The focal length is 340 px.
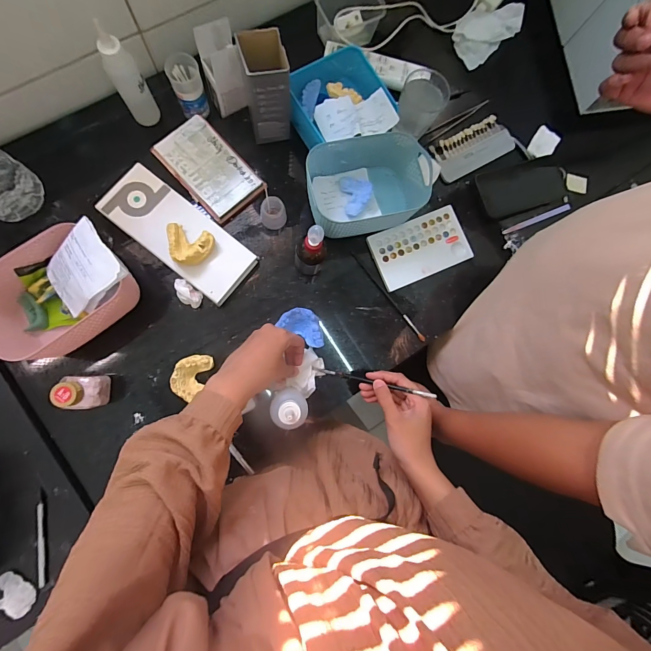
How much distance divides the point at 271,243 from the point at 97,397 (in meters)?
0.33

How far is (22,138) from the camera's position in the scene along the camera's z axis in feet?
1.66

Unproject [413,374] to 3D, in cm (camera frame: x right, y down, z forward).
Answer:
(16.3, 9.0, 63.1)

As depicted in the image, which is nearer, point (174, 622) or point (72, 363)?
point (174, 622)

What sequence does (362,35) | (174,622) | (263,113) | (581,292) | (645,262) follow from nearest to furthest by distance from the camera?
(174,622) < (645,262) < (581,292) < (263,113) < (362,35)

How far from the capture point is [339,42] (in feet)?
1.83

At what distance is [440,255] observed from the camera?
553 mm

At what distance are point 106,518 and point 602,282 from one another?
0.48m

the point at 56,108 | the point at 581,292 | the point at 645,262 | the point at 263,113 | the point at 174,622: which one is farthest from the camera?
the point at 56,108

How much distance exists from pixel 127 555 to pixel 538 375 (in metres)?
0.45

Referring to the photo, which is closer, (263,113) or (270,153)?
(263,113)

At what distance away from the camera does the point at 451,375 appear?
1.857 ft

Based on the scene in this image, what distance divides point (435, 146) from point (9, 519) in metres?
0.95

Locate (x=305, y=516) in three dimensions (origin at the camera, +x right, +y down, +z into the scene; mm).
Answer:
(-20, 197, 348)

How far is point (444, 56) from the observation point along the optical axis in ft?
2.16

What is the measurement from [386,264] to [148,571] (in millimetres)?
463

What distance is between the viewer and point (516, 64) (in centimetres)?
79.5

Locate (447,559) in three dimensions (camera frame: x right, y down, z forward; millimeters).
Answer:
(82, 158, 228)

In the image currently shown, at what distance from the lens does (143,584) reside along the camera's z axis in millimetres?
250

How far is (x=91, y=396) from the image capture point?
440 mm

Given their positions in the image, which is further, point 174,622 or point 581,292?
point 581,292

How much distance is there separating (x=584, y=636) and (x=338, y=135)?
570 millimetres

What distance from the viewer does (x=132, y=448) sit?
0.32m
